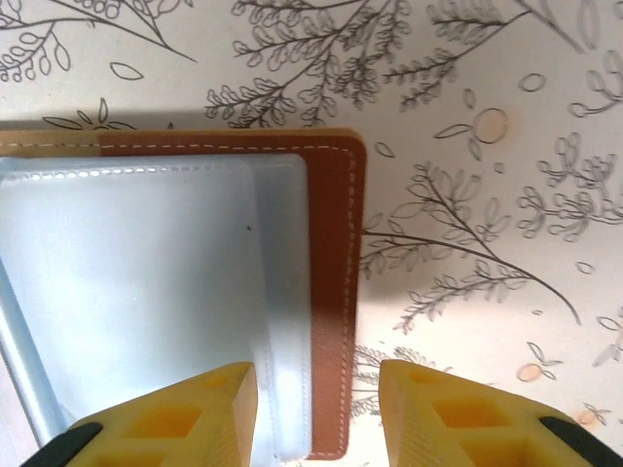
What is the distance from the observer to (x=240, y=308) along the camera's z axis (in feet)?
0.338

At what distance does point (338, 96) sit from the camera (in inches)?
3.49

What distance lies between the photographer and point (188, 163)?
0.086 meters

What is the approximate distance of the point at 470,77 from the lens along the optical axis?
0.091 meters

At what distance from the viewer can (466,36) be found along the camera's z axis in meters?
0.087

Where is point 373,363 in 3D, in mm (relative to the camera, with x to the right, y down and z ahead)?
(19, 42, 121)

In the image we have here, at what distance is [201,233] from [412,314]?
67 mm

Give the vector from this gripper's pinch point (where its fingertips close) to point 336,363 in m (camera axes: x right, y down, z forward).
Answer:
(0.006, 0.004, 0.023)

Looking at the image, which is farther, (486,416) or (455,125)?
(455,125)

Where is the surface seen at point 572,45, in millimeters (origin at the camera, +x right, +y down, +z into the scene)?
(62, -45, 91)

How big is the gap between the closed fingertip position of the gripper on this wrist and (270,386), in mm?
29

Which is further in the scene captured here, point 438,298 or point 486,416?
point 438,298

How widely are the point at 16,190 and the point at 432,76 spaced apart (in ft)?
0.323

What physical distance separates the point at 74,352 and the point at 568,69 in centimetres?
14.8

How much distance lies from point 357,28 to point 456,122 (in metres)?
0.033

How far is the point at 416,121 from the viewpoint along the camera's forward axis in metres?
0.093

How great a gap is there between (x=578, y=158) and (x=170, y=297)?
4.56 inches

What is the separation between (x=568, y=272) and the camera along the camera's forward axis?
11.8 centimetres

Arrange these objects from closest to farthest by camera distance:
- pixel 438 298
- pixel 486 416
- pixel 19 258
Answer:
pixel 486 416, pixel 19 258, pixel 438 298

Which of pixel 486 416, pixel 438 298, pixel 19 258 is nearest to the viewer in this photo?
pixel 486 416

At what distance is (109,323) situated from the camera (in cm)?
10.0

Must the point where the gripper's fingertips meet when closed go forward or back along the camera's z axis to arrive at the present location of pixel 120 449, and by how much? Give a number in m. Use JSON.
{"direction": "back", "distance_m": 0.036}

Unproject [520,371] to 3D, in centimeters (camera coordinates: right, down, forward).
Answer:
(7.2, 4.8, 13.2)

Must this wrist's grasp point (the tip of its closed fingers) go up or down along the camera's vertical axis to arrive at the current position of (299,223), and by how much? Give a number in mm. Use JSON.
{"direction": "up", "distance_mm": 38}

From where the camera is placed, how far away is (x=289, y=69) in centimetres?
8.5

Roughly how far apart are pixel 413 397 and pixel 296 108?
0.066 m

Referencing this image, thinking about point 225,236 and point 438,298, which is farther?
point 438,298
